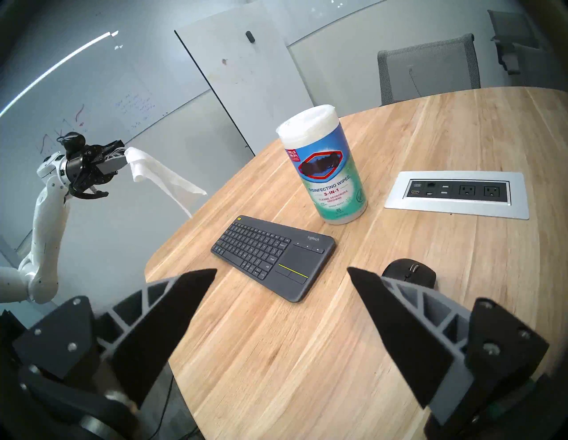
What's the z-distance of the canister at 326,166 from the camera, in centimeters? about 36.1 centimeters
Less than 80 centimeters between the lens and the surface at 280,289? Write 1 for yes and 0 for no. 1
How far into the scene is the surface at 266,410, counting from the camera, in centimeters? about 24.5 centimeters
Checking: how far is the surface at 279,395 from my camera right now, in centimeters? about 25.4 centimeters
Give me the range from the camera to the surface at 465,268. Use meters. about 0.258 meters
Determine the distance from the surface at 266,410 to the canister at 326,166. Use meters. about 0.372 meters
